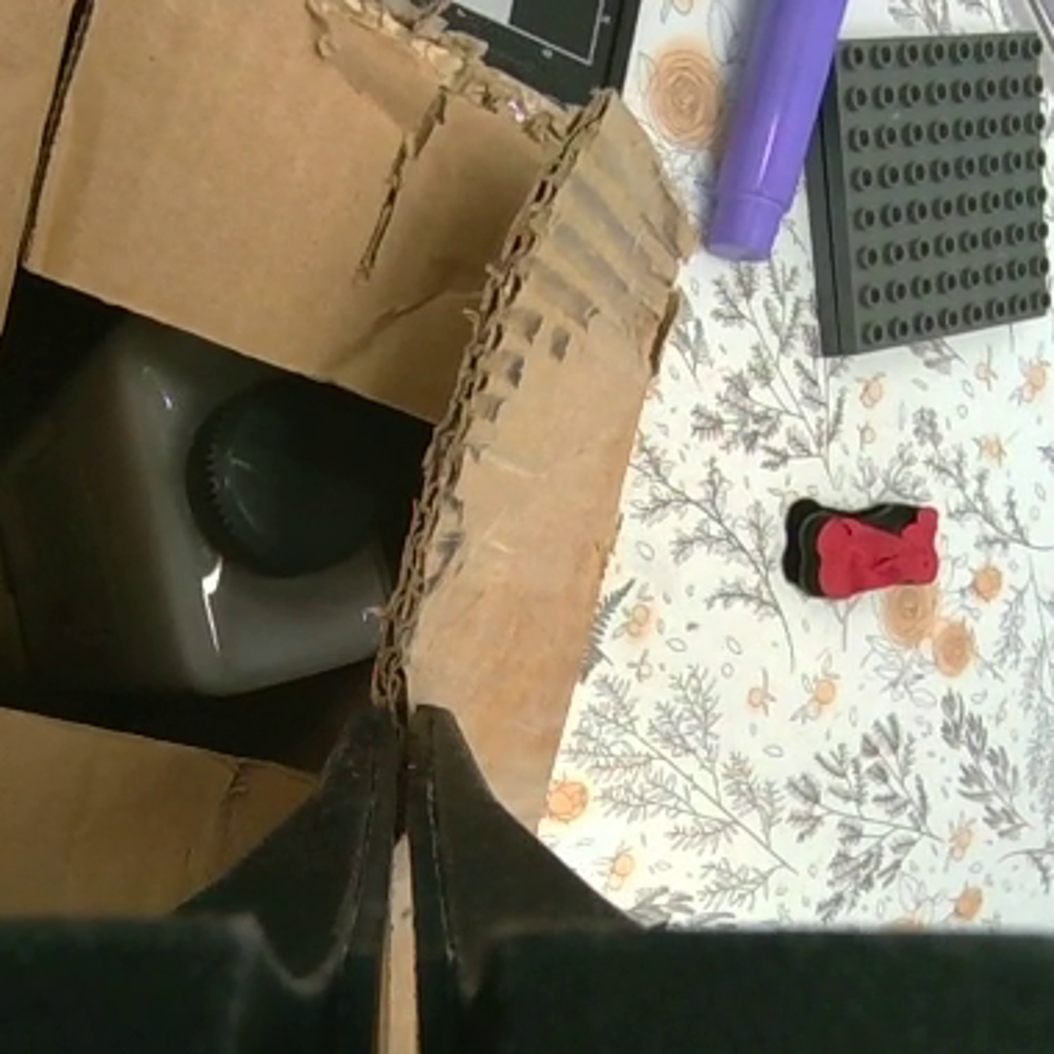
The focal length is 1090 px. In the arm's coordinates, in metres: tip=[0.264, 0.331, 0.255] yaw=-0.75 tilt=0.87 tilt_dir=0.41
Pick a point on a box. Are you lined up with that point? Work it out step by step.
Box: at (284, 170)
Where the gripper would land if it went straight down: (113, 586)
Error right in the image ≈ -0.011 m (measured in the arm's xy plane; from this camera angle, the point appears right of the landing spot)
Error up in the image ≈ 0.077 m
Image right, in the arm's axes = (cos(yaw), sin(yaw)) = (cos(-0.75), sin(-0.75)) = (0.732, -0.682)
Image up, in the arm's axes = (-sin(yaw), cos(yaw)) = (0.682, 0.732)
Move = error right × image right + error up × image up = -0.011 × (0.732, -0.682) + 0.077 × (0.682, 0.732) = (0.044, 0.064) m
Target = tip + move = (0.264, 0.331) + (0.044, 0.064) = (0.308, 0.395) m
Length of the move = √(0.044² + 0.064²) = 0.078 m
Lined up (within 0.02 m)? 0.078 ≥ 0.02, so no
